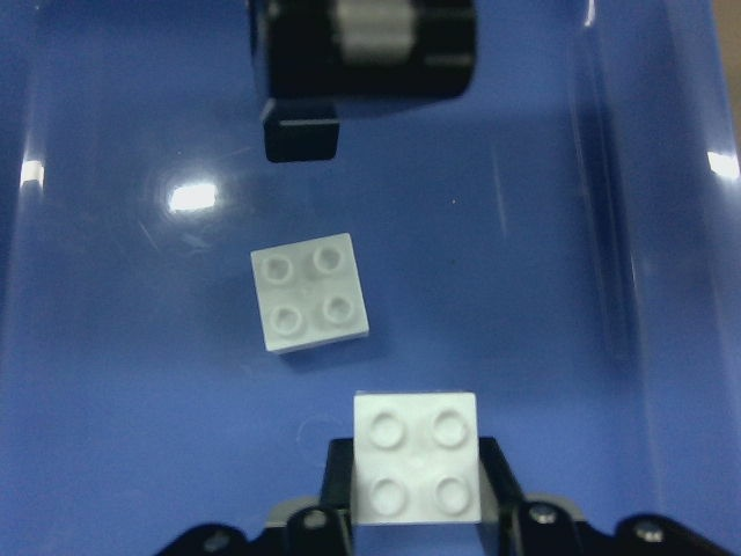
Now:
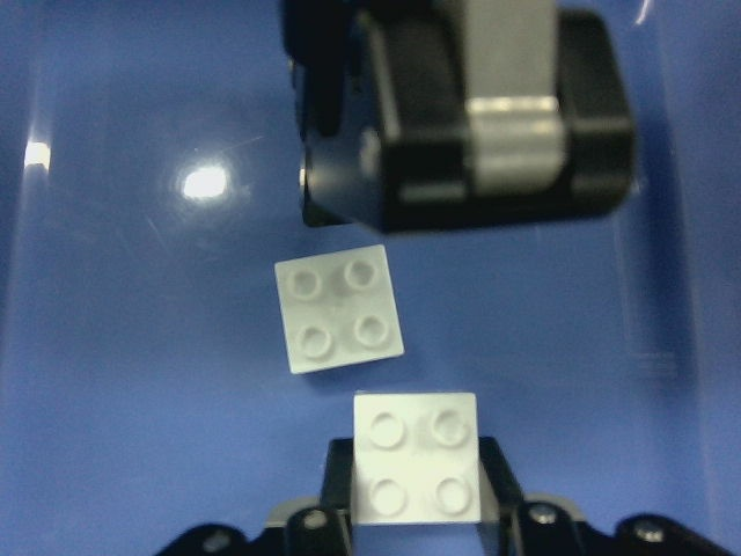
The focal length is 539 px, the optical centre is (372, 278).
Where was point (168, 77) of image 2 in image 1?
[152, 96]
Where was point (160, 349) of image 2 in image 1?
[149, 341]
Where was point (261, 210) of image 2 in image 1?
[239, 211]
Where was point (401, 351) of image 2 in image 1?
[366, 328]
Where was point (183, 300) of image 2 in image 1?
[169, 296]
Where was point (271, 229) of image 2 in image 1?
[249, 228]
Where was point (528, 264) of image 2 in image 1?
[487, 248]
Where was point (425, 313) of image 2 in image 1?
[393, 297]
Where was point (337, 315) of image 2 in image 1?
[308, 297]
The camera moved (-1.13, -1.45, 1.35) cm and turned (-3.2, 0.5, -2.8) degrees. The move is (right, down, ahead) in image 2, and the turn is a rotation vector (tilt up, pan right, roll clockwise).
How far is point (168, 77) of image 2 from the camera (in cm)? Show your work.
Match in image 1: (152, 96)
Lens distortion: small
Corrected for the turn = (152, 96) rotated by (3.2, -0.5, 2.8) degrees = (152, 50)
Disparity in y = 50 - 77 = -27 px
Pixels from centre = 50 - 278 = -228 px
Depth = (focal length * move down - pixels from centre * move ahead) / disparity = (539 * (-1.45) - (-228) * 1.35) / (-27) = (-781.55 - (-307.8)) / (-27) = -473.75 / (-27) = 17.5 cm
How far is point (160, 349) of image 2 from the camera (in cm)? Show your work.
Match in image 1: (149, 341)
Lens distortion: small
Corrected for the turn = (149, 341) rotated by (3.2, -0.5, 2.8) degrees = (142, 300)
Disparity in y = 300 - 349 = -49 px
Pixels from centre = 300 - 278 = 22 px
Depth = (focal length * move down - pixels from centre * move ahead) / disparity = (539 * (-1.45) - 22 * 1.35) / (-49) = (-781.55 - 29.7) / (-49) = -811.25 / (-49) = 16.6 cm
